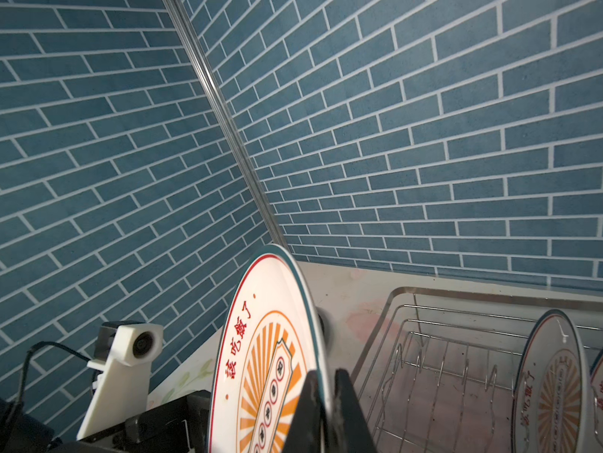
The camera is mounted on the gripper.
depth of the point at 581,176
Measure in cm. 37.1 cm
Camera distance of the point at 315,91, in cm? 61.9 cm
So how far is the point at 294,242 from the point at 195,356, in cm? 46.0 cm
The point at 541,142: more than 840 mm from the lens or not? no
